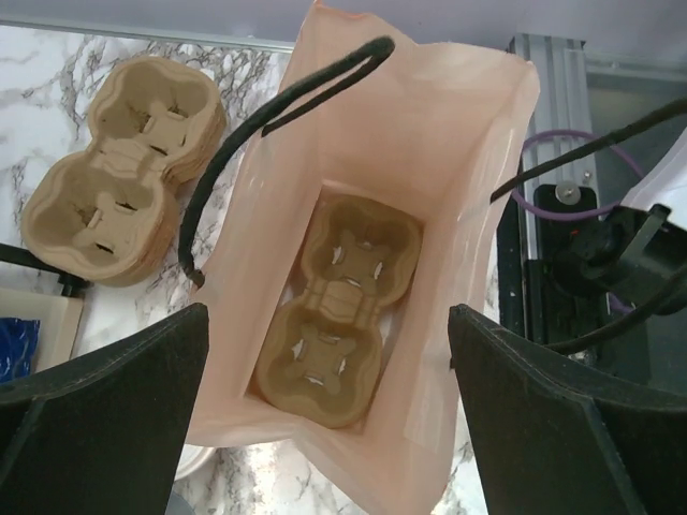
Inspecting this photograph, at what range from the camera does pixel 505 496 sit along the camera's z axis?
0.10m

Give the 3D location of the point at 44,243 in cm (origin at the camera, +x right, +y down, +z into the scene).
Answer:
(-24.9, -1.6, 34.3)

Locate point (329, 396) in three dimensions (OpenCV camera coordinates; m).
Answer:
(-0.016, 0.122, 0.382)

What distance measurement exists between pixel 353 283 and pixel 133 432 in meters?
0.32

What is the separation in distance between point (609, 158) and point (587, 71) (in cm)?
12.1

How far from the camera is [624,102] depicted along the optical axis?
520 mm

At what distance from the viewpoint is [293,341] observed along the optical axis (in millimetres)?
391

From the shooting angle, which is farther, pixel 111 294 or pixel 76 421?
pixel 111 294

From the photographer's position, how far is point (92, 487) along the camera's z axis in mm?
82

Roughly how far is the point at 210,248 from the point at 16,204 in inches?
8.11

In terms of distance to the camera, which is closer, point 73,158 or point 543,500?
point 543,500

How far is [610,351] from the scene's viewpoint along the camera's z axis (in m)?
0.44

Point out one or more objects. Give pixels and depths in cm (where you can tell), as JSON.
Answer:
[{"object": "carrier", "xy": [339, 311], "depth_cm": 38.1}, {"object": "bag", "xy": [462, 161]}]

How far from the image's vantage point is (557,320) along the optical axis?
438 mm

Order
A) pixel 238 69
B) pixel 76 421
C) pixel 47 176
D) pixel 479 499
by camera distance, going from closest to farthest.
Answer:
pixel 76 421 < pixel 47 176 < pixel 479 499 < pixel 238 69

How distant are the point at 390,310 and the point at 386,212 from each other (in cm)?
9.7

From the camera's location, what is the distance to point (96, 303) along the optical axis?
1.352 feet

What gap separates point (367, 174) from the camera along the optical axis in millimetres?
373
